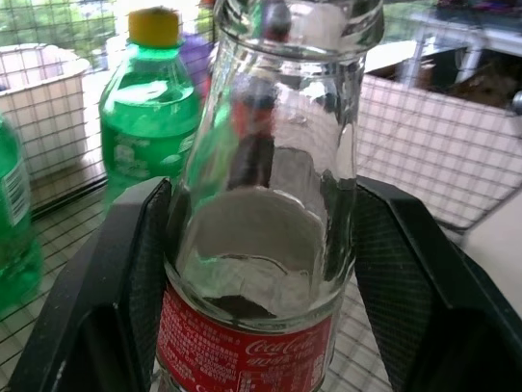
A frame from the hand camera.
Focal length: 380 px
will need to grip the cap at (x=154, y=26), how wide is it
In m, please.
Answer:
~0.028 m
what is distance of the cap at (x=154, y=26) to the camera
In m, please.
Answer:
~0.210 m
